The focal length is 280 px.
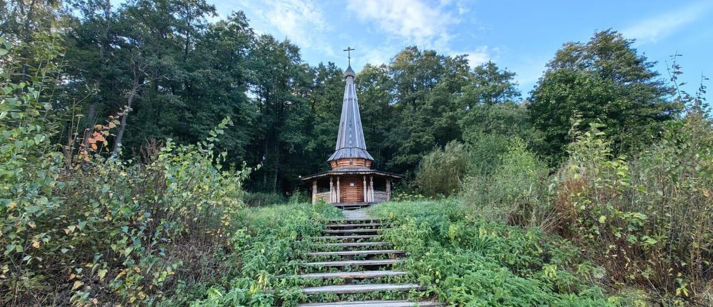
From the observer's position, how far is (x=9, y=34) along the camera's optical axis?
11.4 m

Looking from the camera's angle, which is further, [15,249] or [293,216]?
[293,216]

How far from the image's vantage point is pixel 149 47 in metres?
16.3

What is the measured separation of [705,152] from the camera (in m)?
3.65

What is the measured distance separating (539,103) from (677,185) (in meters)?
15.7

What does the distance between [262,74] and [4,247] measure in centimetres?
2171

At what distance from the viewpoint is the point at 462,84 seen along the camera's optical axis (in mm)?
26719

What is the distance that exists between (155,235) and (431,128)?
72.7ft

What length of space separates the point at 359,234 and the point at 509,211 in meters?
3.12

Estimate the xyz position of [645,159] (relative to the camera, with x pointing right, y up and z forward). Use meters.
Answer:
(4.39, -0.09, 4.25)

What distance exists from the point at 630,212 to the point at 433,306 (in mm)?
3193

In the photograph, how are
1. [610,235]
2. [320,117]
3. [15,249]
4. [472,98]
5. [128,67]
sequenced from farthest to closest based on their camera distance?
1. [320,117]
2. [472,98]
3. [128,67]
4. [610,235]
5. [15,249]

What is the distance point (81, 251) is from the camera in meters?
3.33

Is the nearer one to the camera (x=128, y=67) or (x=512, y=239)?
(x=512, y=239)

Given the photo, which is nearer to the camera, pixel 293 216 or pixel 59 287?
pixel 59 287

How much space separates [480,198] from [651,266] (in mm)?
2776

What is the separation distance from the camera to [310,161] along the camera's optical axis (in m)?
25.8

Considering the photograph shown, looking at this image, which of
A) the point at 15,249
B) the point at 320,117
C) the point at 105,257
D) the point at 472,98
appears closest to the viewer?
the point at 15,249

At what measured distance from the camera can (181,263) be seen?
3.38m

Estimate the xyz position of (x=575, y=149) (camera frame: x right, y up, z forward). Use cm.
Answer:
(376, 7, 483)

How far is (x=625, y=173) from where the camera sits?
13.4 feet

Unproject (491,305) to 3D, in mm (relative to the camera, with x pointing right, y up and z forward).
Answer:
(1501, -1690, 3117)

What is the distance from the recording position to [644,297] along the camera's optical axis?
3.51 m
